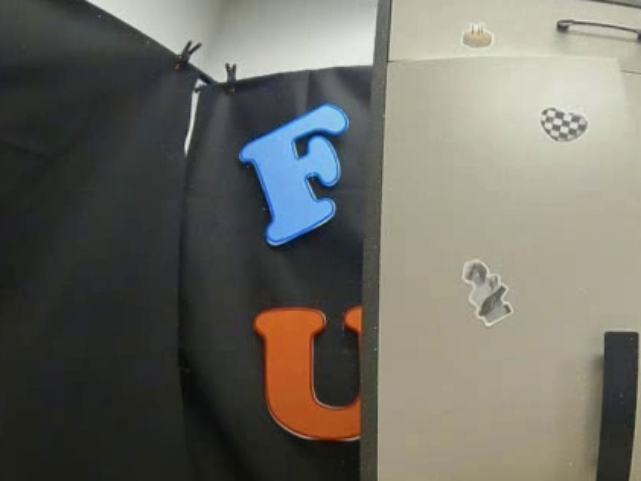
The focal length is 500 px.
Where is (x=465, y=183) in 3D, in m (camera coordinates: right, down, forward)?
(0.130, -0.064, 0.436)

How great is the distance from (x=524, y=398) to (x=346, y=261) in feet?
2.269

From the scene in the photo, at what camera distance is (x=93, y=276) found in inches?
32.84

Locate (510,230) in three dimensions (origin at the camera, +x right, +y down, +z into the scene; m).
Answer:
(0.167, -0.015, 0.412)

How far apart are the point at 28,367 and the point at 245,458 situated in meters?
0.538

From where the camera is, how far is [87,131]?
33.58 inches

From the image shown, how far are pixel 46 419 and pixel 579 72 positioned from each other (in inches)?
36.60

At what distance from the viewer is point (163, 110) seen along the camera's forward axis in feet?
3.460

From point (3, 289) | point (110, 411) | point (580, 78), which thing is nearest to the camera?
point (580, 78)

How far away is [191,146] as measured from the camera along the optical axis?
3.846ft

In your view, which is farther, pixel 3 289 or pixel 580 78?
pixel 3 289

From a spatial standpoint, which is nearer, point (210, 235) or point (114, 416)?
point (114, 416)

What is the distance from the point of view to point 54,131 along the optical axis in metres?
0.779

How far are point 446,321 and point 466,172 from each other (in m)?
0.160

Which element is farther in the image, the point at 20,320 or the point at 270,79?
the point at 270,79

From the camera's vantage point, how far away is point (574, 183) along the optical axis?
1.348ft

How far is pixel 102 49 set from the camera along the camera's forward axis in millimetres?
859

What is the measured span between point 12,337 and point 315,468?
684 millimetres

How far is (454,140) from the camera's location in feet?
1.484

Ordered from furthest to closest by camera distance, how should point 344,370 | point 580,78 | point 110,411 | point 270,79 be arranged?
1. point 270,79
2. point 344,370
3. point 110,411
4. point 580,78

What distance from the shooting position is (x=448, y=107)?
1.528 feet

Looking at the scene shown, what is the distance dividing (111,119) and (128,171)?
0.430 feet

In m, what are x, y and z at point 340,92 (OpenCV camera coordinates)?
(0.035, -0.415, 1.144)
